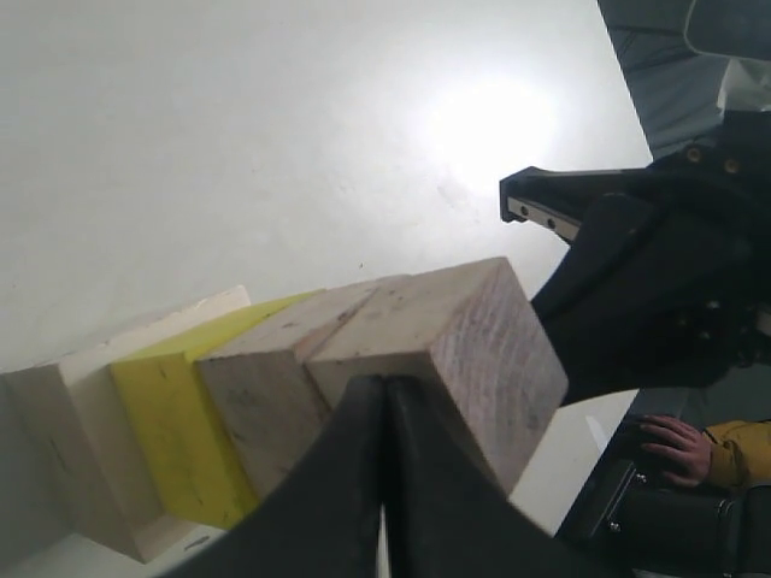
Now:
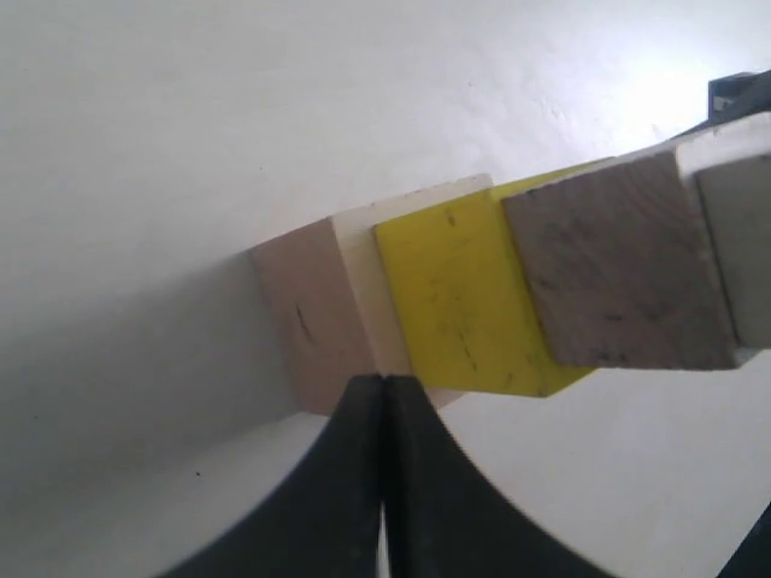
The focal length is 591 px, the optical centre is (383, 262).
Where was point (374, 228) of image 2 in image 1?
[108, 367]
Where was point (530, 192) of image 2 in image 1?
[211, 360]
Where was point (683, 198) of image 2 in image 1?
[303, 387]
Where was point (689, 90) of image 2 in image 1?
[473, 152]
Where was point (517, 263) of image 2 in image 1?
[216, 416]
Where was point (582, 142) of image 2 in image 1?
[372, 212]
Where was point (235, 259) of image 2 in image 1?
out of view
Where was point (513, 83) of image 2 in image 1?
[299, 165]
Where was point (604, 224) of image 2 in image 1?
[263, 397]
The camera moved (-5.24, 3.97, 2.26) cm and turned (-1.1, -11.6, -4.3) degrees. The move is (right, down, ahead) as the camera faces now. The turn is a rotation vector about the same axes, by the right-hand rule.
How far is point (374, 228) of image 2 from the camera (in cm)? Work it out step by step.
In image 1: (108, 367)
Lens distortion: small
Corrected for the turn = (108, 367) rotated by (1.1, 11.6, 4.3) degrees = (237, 333)
Shift in x = 237 - 374 = -137 px
Pixels from centre = 237 - 383 = -146 px
Depth = (focal length · move right - pixels from centre · move ahead) / shift = (591 · (-5.24) - (-146) · 2.26) / (-137) = (-3096.84 - (-329.96)) / (-137) = -2766.88 / (-137) = 20.2 cm
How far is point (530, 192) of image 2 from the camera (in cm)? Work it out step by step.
In image 1: (211, 360)
Lens distortion: small
Corrected for the turn = (211, 360) rotated by (1.1, 11.6, 4.3) degrees = (329, 337)
Shift in x = 329 - 530 = -201 px
Pixels from centre = 329 - 383 = -54 px
Depth = (focal length · move right - pixels from centre · move ahead) / shift = (591 · (-5.24) - (-54) · 2.26) / (-201) = (-3096.84 - (-122.04)) / (-201) = -2974.8 / (-201) = 14.8 cm
